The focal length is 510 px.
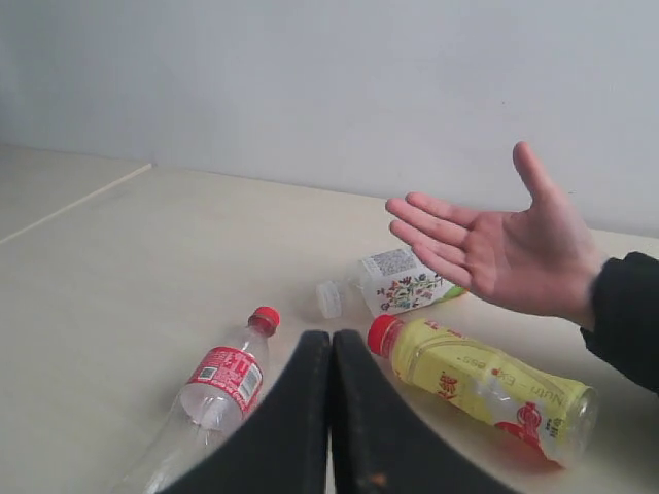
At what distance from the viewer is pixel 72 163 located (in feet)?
3.944

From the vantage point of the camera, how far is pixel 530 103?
667mm

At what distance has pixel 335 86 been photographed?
803 millimetres

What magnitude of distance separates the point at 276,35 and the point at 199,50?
6.84 inches

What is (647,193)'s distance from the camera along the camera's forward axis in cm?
65.4

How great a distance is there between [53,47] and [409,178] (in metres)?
0.825

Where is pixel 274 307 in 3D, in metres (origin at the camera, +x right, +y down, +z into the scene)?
(-0.066, 0.101, 0.634)

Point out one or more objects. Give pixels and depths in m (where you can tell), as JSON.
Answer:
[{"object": "yellow bottle", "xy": [484, 386], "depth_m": 0.417}, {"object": "clear bottle", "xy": [221, 382]}]

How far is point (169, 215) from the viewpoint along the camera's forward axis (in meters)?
0.897

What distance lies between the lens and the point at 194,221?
86.6 centimetres

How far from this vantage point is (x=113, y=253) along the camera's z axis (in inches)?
31.55

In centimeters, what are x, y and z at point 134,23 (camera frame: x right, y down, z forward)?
(-35.3, -37.3, 93.7)

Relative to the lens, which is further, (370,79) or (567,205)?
(370,79)

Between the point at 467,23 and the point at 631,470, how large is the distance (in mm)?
520

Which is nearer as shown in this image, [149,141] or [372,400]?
[372,400]

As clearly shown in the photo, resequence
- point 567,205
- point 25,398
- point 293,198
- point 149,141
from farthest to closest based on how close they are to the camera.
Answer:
point 149,141 > point 293,198 > point 25,398 > point 567,205

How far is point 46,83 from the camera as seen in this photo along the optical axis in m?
1.173

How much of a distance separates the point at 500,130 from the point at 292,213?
1.145 feet
